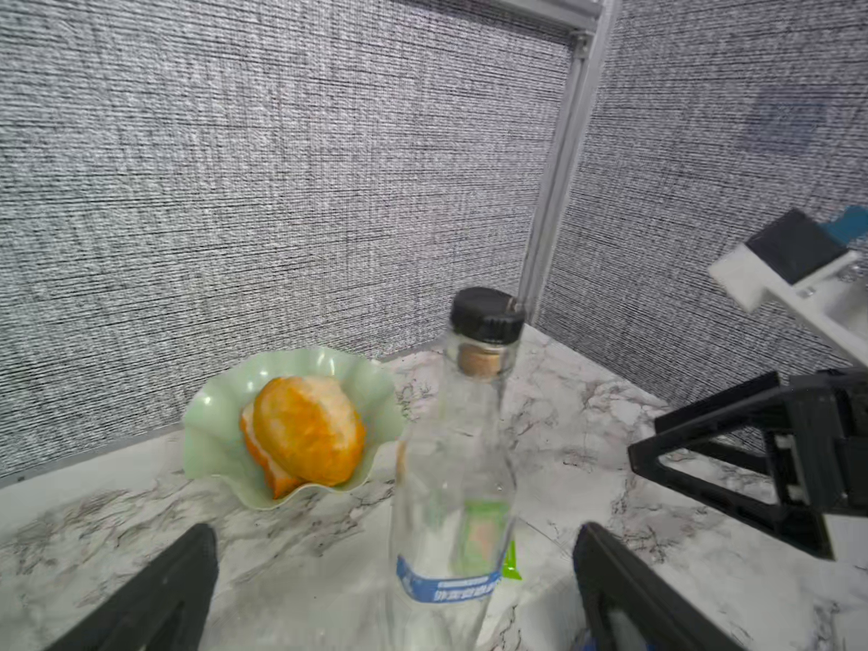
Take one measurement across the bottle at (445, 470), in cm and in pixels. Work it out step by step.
Physical size ≈ 5.3 cm
Opposite edges: (396, 466), (515, 478)
Size in the image = √((515 − 396)² + (478 − 466)²) = 120 px
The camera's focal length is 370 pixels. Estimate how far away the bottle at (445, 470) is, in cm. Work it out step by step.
Distance from the camera = focal length × physical size / size in the image = 370 × 5.3 / 120 = 16.3 cm
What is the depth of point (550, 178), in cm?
64.7
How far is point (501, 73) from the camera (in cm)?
52.4
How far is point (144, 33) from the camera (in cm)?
31.3
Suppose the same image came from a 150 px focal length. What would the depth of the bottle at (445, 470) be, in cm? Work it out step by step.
Distance from the camera = focal length × physical size / size in the image = 150 × 5.3 / 120 = 6.6 cm
